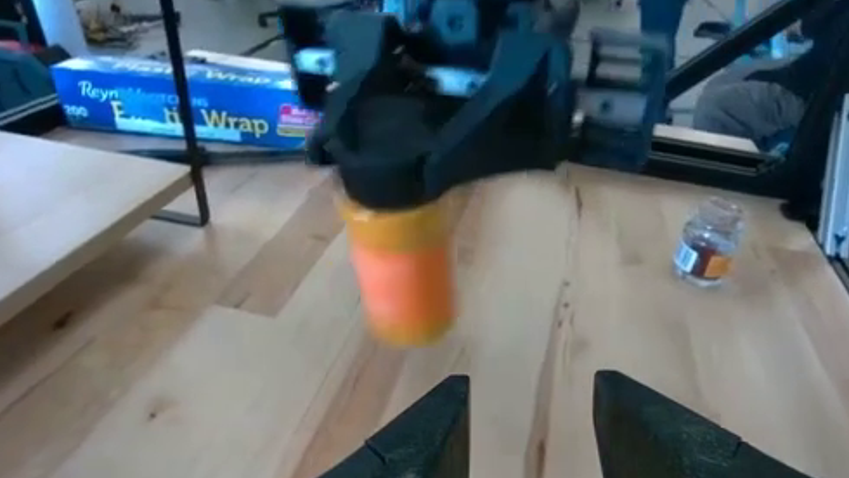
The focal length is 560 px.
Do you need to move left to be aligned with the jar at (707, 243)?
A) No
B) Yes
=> A
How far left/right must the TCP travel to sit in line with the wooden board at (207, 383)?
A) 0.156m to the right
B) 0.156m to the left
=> B
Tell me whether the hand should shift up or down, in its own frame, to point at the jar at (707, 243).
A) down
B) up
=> A
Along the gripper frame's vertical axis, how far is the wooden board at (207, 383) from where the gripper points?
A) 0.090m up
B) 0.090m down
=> B
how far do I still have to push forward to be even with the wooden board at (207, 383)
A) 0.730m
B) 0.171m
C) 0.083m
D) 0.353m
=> B
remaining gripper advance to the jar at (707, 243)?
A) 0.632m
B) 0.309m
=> B
